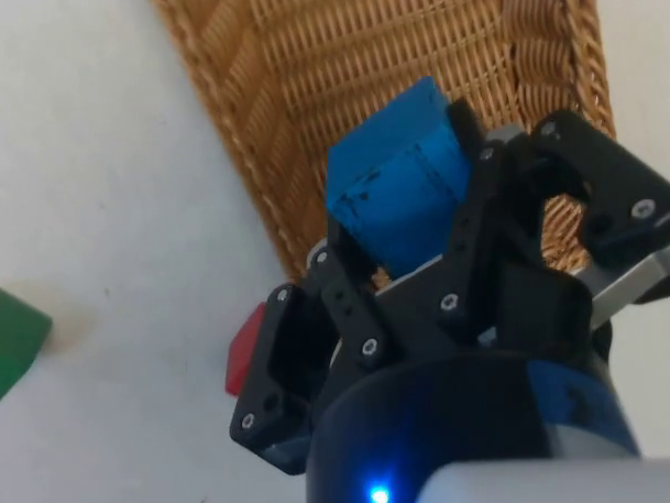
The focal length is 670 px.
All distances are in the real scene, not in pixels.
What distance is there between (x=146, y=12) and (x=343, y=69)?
0.11 metres

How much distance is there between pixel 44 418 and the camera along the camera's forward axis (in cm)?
53.6

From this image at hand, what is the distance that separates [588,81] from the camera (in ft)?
1.11

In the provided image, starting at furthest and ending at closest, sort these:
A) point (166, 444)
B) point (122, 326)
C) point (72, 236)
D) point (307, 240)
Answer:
point (166, 444) → point (122, 326) → point (72, 236) → point (307, 240)

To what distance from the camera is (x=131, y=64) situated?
1.244 feet

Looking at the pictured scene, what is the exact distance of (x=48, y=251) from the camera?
44.7 centimetres

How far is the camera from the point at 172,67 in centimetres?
38.2

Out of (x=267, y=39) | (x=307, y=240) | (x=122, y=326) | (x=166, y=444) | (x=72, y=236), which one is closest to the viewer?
(x=267, y=39)

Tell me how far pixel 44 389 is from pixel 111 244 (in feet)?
0.50

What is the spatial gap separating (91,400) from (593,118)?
41.4cm

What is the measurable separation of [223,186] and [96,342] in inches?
6.53

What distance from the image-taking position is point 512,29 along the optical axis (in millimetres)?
362

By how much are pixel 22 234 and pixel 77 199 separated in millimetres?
48

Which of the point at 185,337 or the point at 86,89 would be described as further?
the point at 185,337

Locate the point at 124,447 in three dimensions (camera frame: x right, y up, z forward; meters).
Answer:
(-0.176, -0.164, 0.560)

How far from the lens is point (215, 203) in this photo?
432 millimetres

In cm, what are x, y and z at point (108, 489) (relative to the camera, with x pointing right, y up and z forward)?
(-20.0, -21.0, 59.0)

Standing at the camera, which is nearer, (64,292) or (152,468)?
(64,292)

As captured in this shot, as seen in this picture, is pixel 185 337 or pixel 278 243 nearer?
pixel 278 243

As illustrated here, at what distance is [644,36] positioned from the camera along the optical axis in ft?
1.25

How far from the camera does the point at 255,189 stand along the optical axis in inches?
13.84

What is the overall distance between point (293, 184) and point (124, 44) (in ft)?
0.39

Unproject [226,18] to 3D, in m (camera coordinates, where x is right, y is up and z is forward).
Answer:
(-0.054, 0.115, 0.335)
